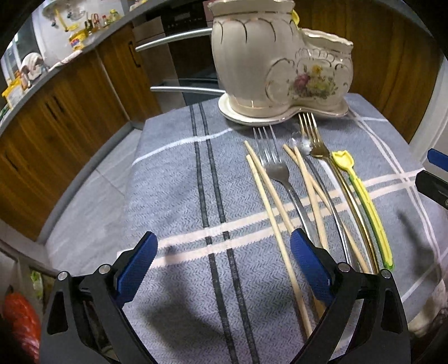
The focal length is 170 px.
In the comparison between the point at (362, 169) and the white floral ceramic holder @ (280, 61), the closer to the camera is the white floral ceramic holder @ (280, 61).
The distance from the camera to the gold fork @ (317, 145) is 171 millimeters.
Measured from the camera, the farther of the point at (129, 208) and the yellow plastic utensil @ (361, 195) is the point at (129, 208).
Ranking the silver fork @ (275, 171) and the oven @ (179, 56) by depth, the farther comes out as the oven.
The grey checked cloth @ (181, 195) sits 157 millimeters from the camera.
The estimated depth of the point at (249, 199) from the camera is 148 millimeters.
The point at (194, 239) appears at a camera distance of 132 millimeters.
